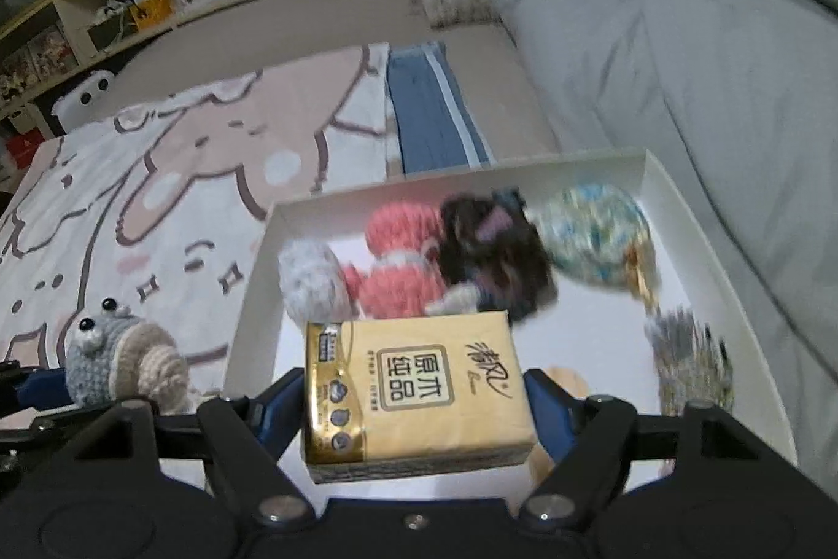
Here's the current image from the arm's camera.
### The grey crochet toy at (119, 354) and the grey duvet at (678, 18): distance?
around 19.1in

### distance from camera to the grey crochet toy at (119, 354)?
around 5.6in

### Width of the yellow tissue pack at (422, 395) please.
around 2.4in

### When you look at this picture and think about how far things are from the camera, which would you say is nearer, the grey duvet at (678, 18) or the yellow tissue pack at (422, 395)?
the yellow tissue pack

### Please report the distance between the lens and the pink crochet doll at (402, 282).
around 11.1in

